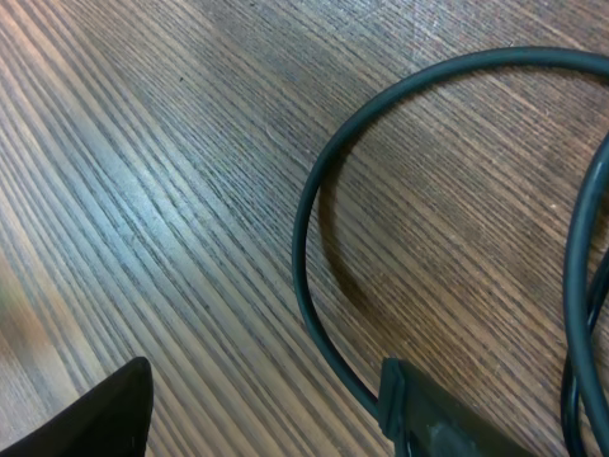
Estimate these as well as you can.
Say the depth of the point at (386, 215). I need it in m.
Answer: That's 0.116m.
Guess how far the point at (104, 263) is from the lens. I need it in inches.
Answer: Roughly 6.5in.
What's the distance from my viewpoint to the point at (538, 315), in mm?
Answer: 102mm, roughly.
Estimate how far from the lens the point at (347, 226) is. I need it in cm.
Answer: About 12.1cm from the camera.
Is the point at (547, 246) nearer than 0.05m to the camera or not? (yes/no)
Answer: no
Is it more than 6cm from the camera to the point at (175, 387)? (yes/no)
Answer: yes
